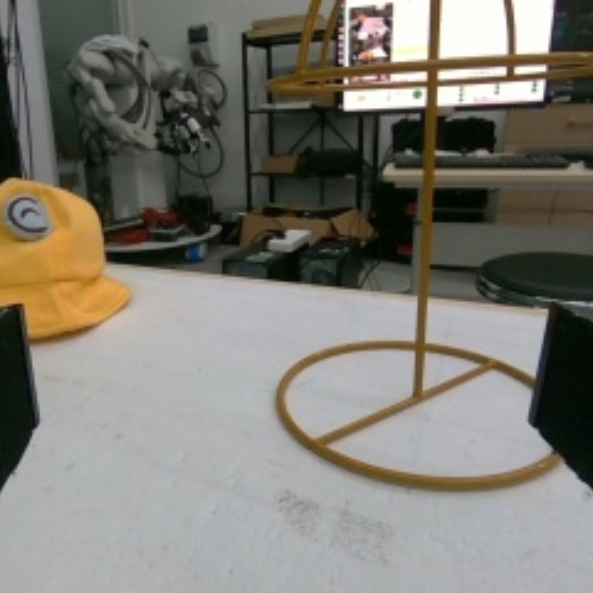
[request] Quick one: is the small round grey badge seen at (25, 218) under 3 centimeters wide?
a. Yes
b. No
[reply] b. No
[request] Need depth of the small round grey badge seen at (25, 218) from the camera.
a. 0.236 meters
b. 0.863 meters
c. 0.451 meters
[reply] c. 0.451 meters
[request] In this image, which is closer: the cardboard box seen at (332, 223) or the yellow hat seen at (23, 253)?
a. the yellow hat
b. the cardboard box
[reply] a. the yellow hat
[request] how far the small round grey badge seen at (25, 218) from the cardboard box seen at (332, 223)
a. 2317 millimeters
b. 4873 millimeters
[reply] a. 2317 millimeters
